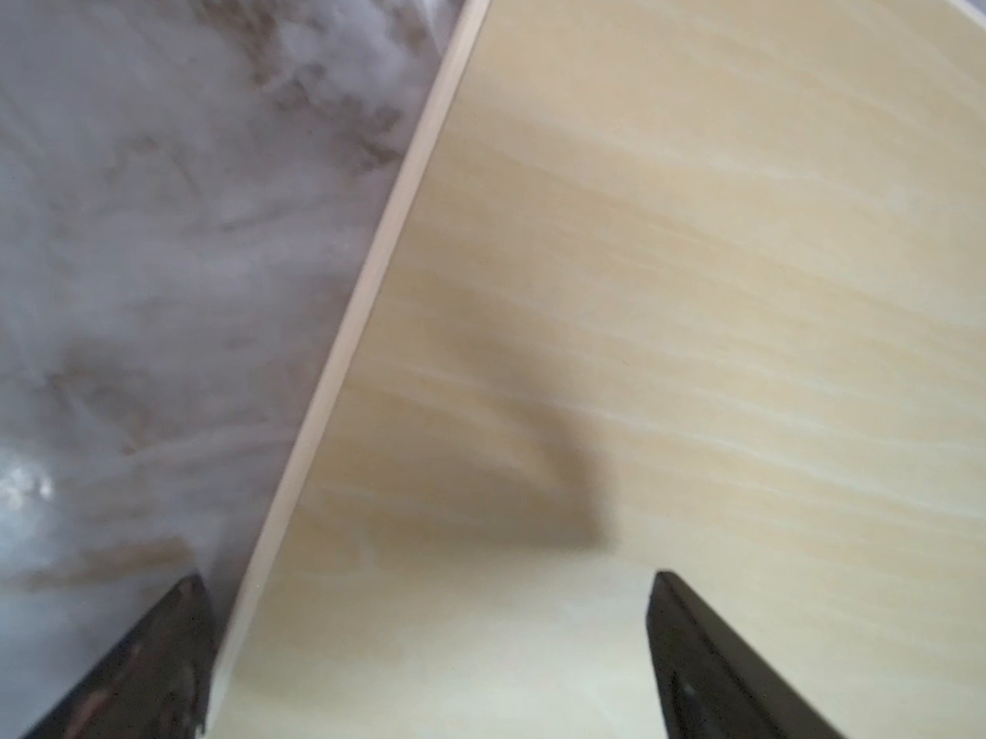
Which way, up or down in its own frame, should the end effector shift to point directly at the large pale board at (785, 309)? Up
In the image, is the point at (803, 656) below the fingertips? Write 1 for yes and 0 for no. 1
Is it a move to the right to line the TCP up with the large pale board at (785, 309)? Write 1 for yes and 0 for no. 1
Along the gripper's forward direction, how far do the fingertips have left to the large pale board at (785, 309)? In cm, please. About 3.6 centimeters
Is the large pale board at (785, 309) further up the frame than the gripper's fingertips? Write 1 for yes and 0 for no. 1
